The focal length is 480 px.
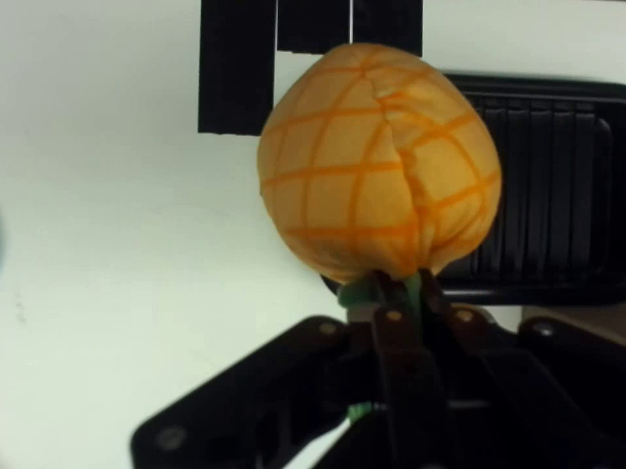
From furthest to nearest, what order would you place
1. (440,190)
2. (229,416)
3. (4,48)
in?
(4,48) → (440,190) → (229,416)

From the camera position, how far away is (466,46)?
337 millimetres

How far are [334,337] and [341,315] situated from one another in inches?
8.79

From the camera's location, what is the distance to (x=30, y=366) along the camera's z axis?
316 mm

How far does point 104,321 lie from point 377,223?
24.4 centimetres

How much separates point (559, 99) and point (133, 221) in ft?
0.97

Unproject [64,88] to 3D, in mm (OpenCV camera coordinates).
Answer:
(-162, -95, 310)

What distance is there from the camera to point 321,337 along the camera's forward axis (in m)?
0.12

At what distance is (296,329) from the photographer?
0.396 ft

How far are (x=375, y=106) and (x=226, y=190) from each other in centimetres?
19.3

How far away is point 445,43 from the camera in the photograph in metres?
0.34

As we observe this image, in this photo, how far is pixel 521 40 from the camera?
1.120ft

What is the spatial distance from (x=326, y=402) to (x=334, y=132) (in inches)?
3.13

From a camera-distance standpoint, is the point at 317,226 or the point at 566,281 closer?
the point at 317,226

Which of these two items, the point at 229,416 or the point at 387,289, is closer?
the point at 229,416

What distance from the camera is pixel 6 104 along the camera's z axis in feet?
1.01

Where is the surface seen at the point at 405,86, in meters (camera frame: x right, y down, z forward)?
(0.030, -0.047, 0.153)

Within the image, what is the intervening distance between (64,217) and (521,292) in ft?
1.00

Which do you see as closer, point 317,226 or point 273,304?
point 317,226

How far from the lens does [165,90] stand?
31.7 centimetres

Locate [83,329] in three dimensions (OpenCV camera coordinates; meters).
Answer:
(-0.153, 0.064, 0.318)

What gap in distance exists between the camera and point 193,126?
12.59 inches

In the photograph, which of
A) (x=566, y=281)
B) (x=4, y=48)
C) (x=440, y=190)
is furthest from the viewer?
(x=566, y=281)
